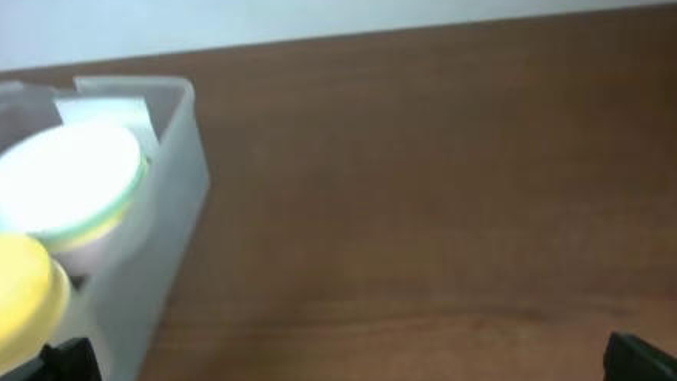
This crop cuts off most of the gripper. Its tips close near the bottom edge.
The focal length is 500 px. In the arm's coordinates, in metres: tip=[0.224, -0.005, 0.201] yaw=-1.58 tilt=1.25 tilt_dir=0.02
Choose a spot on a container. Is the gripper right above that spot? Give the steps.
Container: at (147, 104)
Going straight down, the gripper lands: below the image
Offset right in the image ≈ -0.169 m
Offset up in the image ≈ 0.291 m
Image right, in the arm's axes = (cos(yaw), sin(yaw)) = (cos(-1.58), sin(-1.58)) = (-0.009, -1.000)
Image up, in the arm's axes = (-sin(yaw), cos(yaw)) = (1.000, -0.009)
Move = offset right * image right + offset up * image up = -0.169 * (-0.009, -1.000) + 0.291 * (1.000, -0.009) = (0.293, 0.166) m
Goal = tip + move = (0.224, -0.005) + (0.293, 0.166) = (0.517, 0.161) m
Distance to move = sqrt(0.293^2 + 0.166^2) = 0.337 m
Lined up (within 0.02 m)? 0.337 >= 0.02, so no
